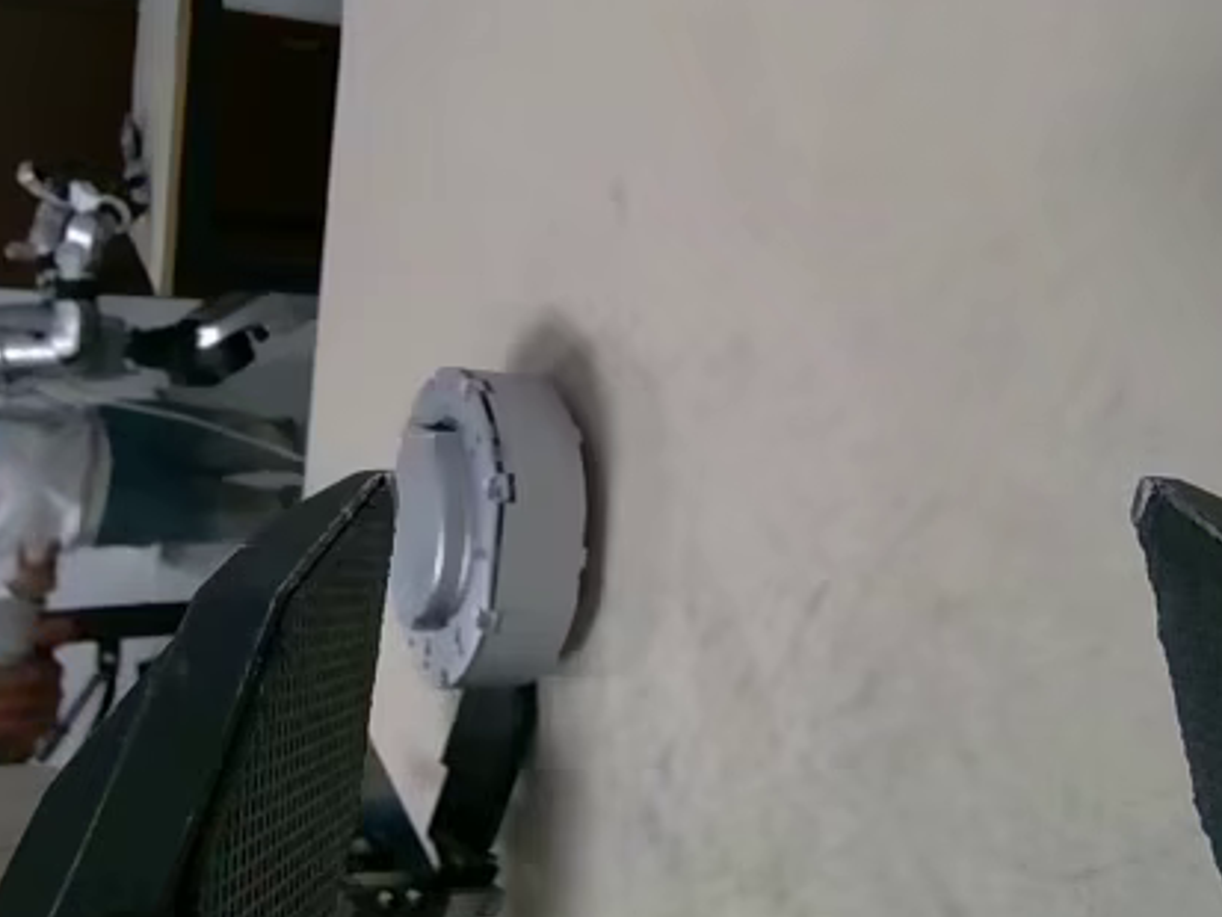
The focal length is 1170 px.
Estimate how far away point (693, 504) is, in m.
0.26
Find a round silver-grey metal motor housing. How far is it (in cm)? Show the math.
Location: (492, 492)
Endpoints: (488, 374), (488, 684)
Size in the image = 684 - 374 = 310 px
True size ≈ 8.4 cm
Distance from the camera = focal length · true size / size in the image = 1170 · 8.4 / 310 = 31.7 cm
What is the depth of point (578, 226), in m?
0.33
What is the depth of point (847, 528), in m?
0.21
